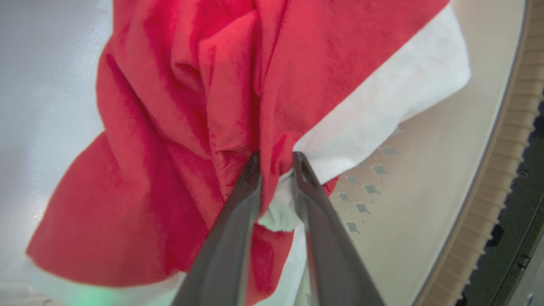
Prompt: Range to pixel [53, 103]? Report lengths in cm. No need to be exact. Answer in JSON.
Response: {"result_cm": 11}

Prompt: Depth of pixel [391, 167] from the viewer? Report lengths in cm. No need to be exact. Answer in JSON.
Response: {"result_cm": 12}

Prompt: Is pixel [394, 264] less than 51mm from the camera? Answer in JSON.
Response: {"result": false}

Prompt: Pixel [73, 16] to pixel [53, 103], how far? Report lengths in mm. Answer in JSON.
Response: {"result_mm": 49}

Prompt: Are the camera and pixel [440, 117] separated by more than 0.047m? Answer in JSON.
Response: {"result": true}

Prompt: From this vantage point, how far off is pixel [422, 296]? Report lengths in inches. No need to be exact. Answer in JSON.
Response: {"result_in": 3}

